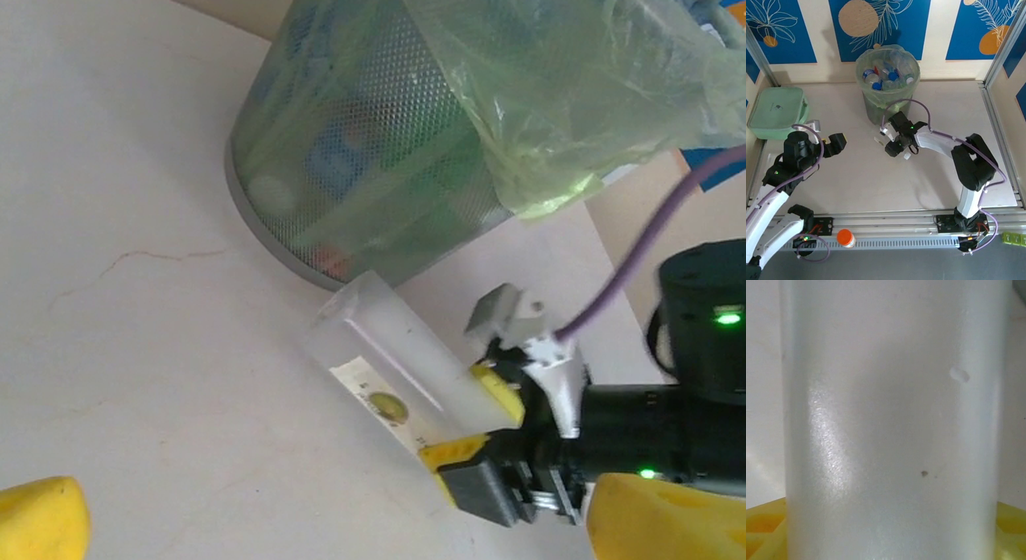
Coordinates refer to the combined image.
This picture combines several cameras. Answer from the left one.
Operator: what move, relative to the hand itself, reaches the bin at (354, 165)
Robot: Right 1 centimeter, up 1 centimeter and forward 27 centimeters.
